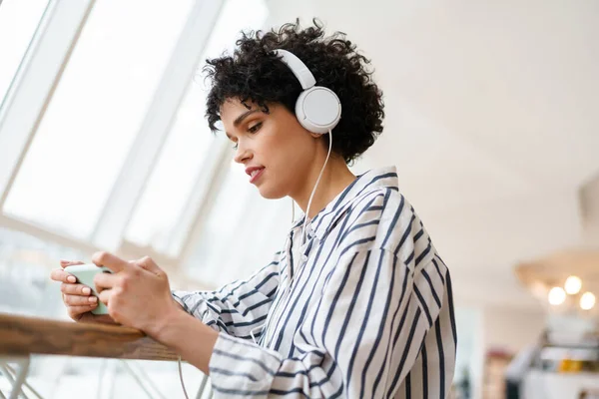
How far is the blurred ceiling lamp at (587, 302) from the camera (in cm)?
831.2
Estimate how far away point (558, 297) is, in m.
8.80
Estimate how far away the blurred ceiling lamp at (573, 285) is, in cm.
866.4
